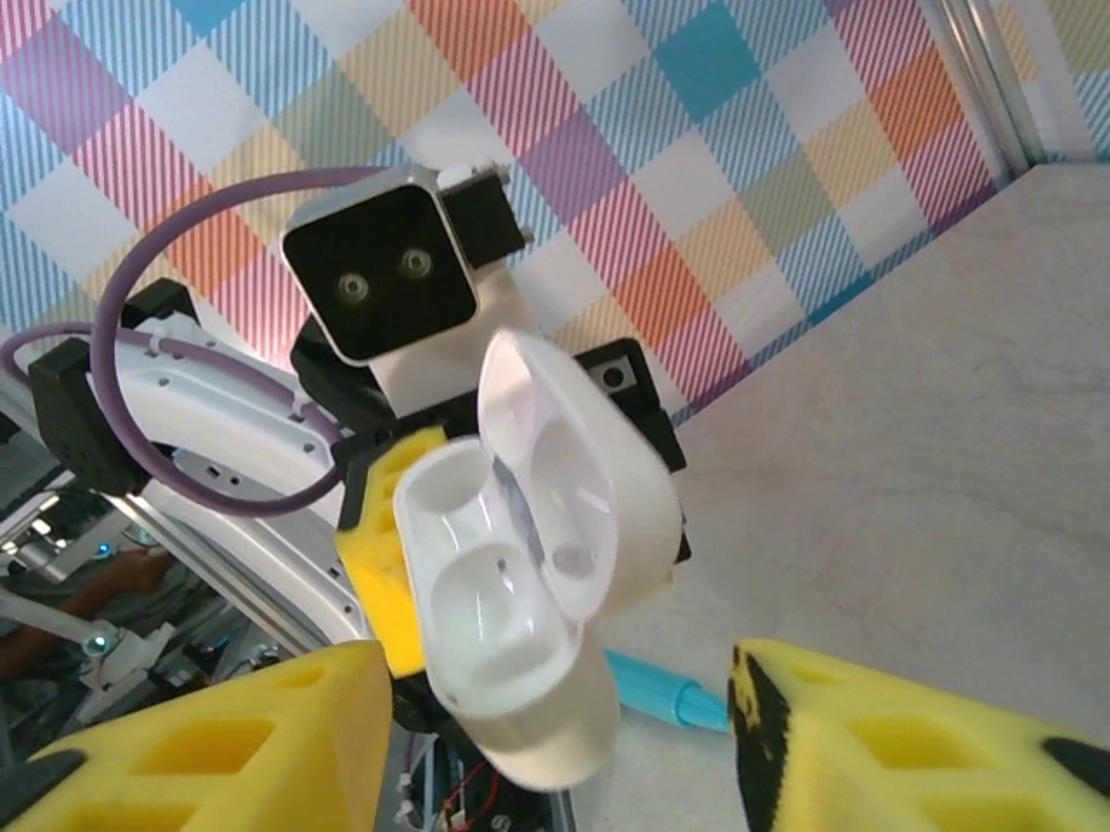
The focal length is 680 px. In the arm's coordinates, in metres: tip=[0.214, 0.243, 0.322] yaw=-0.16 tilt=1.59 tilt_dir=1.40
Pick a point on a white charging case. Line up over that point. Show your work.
White charging case: at (541, 520)
Going straight down, the gripper lands at: (557, 675)
Gap right in the picture ~ 0.006 m, ignoring height (the point only appears left of the landing spot because of the viewpoint)
Gap up in the picture ~ 0.015 m
Picture right, in the arm's axes = (cos(yaw), sin(yaw)) = (cos(-0.16), sin(-0.16)) = (0.987, -0.159)
Picture up, in the arm's axes = (-sin(yaw), cos(yaw)) = (0.159, 0.987)
Move = gap right * picture right + gap up * picture up = 0.006 * (0.987, -0.159) + 0.015 * (0.159, 0.987) = (0.008, 0.014) m
Target = tip + move = (0.214, 0.243) + (0.008, 0.014) = (0.222, 0.257) m
Distance to move = sqrt(0.008**2 + 0.014**2) = 0.016 m
Lined up already (within 0.02 m)? 0.016 < 0.02, so yes
